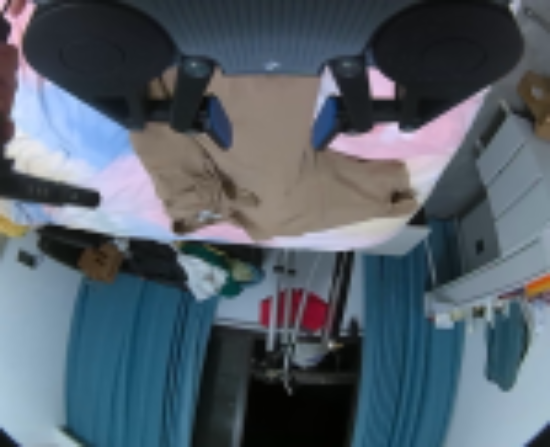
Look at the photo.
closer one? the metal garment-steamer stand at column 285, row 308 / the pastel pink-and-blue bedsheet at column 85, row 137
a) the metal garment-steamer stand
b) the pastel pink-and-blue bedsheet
b)
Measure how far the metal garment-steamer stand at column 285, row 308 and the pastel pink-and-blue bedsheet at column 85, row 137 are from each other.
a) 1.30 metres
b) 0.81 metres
a)
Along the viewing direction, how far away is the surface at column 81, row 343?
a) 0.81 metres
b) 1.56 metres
b)
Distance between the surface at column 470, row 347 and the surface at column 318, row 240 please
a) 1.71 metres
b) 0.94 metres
a)
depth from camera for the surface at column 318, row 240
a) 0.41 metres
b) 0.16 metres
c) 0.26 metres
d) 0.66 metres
d)
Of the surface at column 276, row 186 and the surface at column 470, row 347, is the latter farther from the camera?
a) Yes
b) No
a)
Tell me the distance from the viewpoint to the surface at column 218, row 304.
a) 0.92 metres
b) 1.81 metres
b)
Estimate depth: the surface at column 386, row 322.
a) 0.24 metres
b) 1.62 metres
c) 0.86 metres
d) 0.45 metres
b)
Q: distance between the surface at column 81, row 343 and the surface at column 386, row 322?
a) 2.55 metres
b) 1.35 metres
a)
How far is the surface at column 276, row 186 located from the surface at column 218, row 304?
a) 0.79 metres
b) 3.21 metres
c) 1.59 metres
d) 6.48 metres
c)
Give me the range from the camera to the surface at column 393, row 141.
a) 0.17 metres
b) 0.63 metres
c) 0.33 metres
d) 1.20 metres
c)
